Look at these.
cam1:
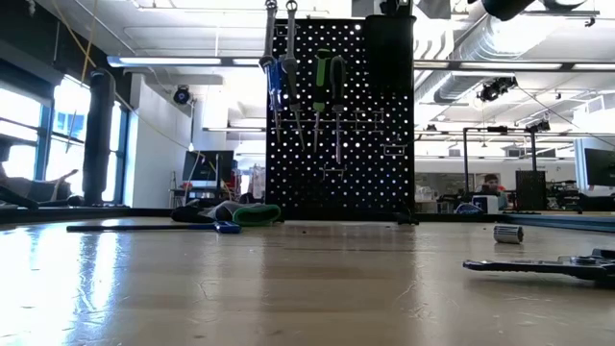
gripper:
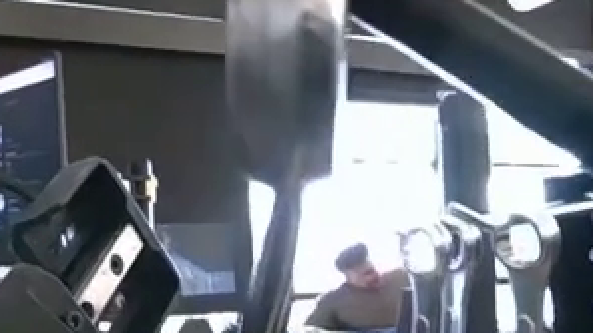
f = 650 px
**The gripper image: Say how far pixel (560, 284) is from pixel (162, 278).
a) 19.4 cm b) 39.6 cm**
a

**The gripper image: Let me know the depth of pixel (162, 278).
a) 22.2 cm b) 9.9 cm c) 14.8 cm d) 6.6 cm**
a

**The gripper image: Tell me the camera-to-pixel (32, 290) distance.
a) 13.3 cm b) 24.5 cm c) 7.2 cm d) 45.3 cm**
a

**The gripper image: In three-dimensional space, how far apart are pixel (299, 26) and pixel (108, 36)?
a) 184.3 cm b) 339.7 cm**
b

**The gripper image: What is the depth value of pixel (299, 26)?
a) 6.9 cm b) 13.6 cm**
a

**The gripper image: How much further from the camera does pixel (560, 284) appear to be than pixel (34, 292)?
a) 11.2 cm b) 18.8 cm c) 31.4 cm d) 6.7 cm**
b

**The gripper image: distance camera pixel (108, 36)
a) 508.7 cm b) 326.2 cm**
b

